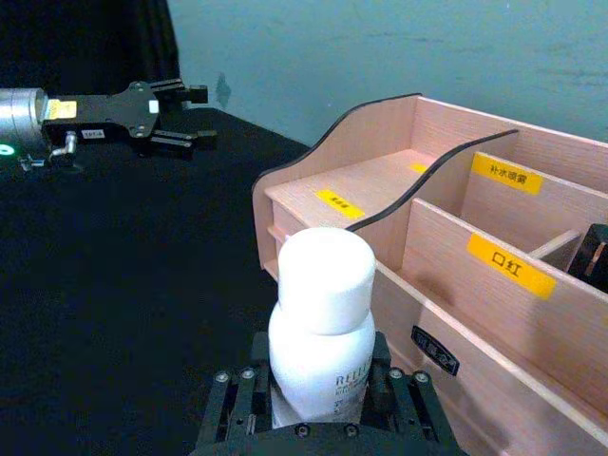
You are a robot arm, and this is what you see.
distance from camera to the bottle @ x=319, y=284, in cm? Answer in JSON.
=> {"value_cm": 11.3}
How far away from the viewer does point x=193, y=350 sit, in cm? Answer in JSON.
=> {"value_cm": 28.2}
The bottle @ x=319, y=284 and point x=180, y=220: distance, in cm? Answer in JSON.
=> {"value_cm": 36.2}
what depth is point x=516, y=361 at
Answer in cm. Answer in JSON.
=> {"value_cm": 21.1}
